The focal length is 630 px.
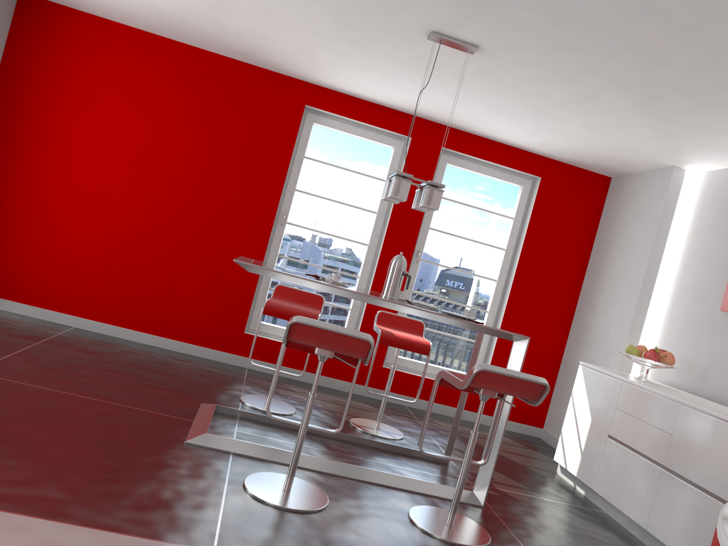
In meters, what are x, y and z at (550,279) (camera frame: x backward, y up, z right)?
(-6.02, -0.06, 1.78)

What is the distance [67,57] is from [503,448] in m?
4.89

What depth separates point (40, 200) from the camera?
5.32m

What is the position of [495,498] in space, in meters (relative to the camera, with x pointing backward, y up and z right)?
(-3.80, -1.36, 0.79)

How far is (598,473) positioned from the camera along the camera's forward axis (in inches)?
167

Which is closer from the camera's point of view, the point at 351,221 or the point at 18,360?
the point at 18,360

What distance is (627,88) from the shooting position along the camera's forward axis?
12.5 ft

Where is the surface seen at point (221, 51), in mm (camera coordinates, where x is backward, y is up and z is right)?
(-5378, 1889, -1216)

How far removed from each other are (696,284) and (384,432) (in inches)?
103

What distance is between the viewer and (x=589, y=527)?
12.3ft

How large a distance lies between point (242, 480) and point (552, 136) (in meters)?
3.75

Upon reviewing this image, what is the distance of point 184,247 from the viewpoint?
5.51 metres

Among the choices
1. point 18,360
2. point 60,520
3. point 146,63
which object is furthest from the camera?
point 146,63

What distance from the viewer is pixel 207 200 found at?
552cm

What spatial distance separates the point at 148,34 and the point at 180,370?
287cm

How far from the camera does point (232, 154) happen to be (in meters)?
5.53

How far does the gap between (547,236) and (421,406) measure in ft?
6.57

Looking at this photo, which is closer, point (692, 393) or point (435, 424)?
point (692, 393)

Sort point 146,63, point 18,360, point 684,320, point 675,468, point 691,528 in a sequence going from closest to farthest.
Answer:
point 691,528 < point 675,468 < point 18,360 < point 684,320 < point 146,63

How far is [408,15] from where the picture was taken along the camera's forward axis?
3617mm

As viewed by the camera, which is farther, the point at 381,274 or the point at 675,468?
the point at 381,274

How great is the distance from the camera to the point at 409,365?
5971 mm

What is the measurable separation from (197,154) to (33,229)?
1.51m
